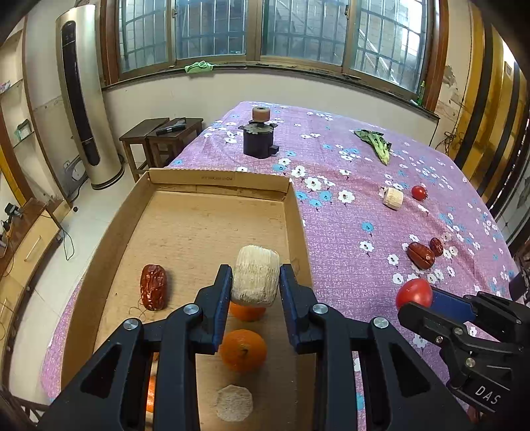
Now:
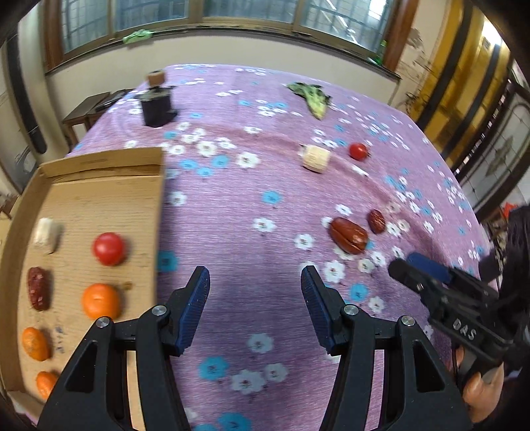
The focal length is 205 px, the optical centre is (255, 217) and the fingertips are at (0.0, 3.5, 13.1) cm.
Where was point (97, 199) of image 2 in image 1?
[219, 212]
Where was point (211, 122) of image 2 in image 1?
[307, 161]
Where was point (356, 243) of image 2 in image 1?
[428, 260]
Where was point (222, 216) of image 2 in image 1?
[336, 238]
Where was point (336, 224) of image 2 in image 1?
[413, 247]
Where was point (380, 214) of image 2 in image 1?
[439, 240]
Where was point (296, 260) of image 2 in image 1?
[390, 272]
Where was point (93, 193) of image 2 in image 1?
[213, 206]
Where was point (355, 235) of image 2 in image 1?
[427, 254]
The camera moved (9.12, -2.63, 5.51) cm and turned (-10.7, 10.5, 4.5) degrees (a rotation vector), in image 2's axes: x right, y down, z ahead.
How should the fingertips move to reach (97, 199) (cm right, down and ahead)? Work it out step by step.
Same point in image 1: (219, 212)
Lens distortion: too large to triangulate
Depth by eye ≈ 18.7 cm
Right of the camera ≈ -18.5 cm
Down from the camera ≈ -2.2 cm
Offset = (right, down, depth) − fingertips = (-18.5, -2.2, 18.7) − (0.0, 3.5, 13.1) = (-18.5, -5.7, 5.6) cm
Between the fingers? no
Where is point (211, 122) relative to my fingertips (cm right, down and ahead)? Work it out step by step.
Same point in image 1: (307, 161)
Lens distortion: too large to triangulate
Depth by eye ≈ 28.3 cm
Right of the camera ≈ -6.7 cm
Down from the camera ≈ -14.4 cm
Offset = (right, down, depth) − fingertips = (-6.7, -14.4, 28.3) − (0.0, 3.5, 13.1) = (-6.7, -17.9, 15.2) cm
Between the fingers? no
